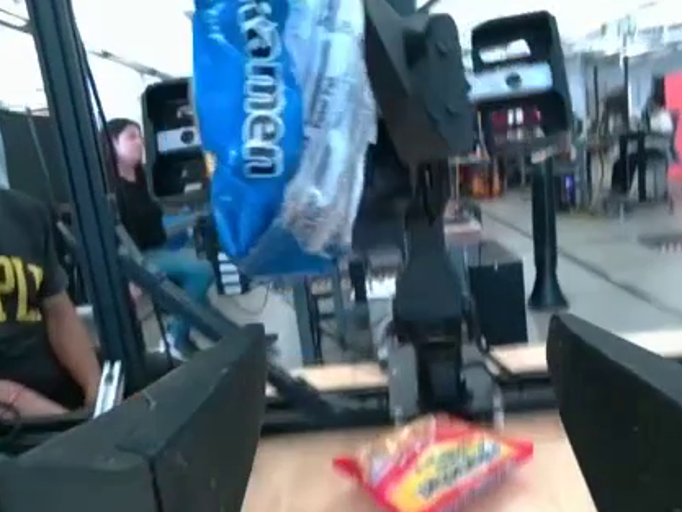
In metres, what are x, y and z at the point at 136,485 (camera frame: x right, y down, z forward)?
(-0.021, 0.024, 0.055)

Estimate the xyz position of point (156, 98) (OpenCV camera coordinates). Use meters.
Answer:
(-0.084, -0.072, 0.244)

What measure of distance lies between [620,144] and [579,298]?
6.869ft

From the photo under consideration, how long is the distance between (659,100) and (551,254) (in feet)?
7.491

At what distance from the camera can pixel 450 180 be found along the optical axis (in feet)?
1.217

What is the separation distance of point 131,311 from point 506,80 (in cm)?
50.9

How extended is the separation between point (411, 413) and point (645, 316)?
9.620 ft

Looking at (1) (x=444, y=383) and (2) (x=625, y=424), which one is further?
(1) (x=444, y=383)

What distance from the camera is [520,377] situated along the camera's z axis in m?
0.622

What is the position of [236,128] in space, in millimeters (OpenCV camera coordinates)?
(-22, -27, 112)

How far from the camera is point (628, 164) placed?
4787 mm

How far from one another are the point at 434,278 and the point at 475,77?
34.6cm

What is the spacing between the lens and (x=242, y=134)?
11.2cm

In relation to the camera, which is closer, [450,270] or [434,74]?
[434,74]

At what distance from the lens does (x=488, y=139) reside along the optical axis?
231 millimetres

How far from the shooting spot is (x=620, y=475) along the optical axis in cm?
7.9

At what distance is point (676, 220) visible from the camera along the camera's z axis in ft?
14.996

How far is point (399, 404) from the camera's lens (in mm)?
595

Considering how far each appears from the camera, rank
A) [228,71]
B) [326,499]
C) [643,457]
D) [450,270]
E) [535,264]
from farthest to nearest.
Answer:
[535,264] > [450,270] > [326,499] > [228,71] > [643,457]

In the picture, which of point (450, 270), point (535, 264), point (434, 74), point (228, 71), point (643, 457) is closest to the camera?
point (643, 457)

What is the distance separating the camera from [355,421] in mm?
604

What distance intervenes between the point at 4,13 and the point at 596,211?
5097 millimetres

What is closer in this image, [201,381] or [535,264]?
[201,381]
